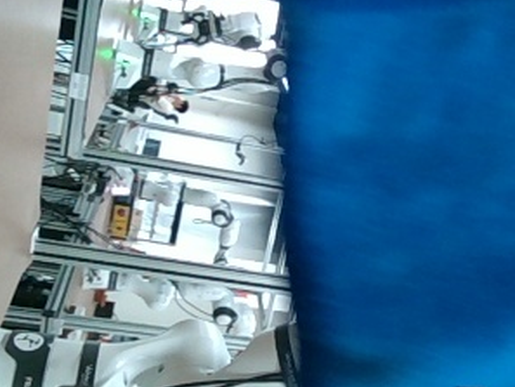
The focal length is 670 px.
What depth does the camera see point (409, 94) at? Roughly 221 millimetres.
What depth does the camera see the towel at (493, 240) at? Roughly 228 millimetres.
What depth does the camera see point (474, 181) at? Roughly 225 millimetres.
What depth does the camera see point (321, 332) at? Roughly 228 millimetres.
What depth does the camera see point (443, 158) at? Roughly 223 millimetres.
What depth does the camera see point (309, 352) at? Roughly 230 millimetres.
